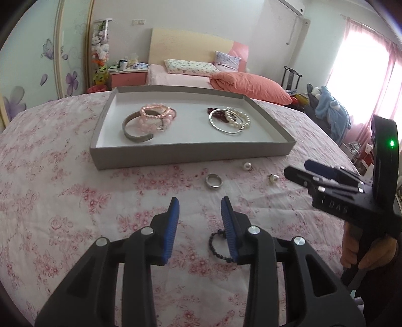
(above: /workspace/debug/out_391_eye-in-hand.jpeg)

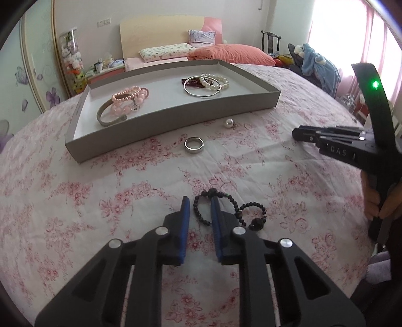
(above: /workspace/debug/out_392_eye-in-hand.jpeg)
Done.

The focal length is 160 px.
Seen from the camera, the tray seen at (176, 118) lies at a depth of 173 millimeters.
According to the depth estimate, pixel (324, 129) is 159 millimeters from the camera.
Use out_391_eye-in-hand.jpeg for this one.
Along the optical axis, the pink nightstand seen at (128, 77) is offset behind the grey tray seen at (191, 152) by 1291 millimeters.
